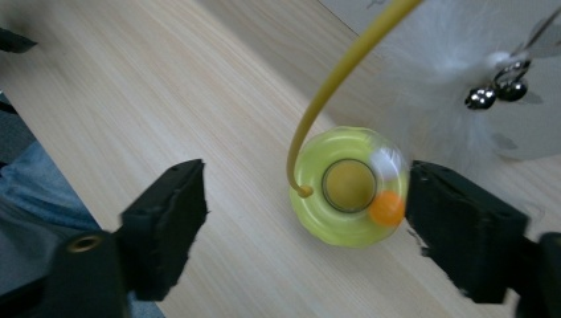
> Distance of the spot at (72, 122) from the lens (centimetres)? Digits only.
31.2
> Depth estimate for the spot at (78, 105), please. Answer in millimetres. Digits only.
313
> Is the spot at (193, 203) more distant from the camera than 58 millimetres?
Yes.
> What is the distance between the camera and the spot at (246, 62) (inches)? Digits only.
11.2
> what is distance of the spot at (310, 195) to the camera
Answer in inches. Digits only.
7.8
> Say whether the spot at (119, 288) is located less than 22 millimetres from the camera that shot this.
No.
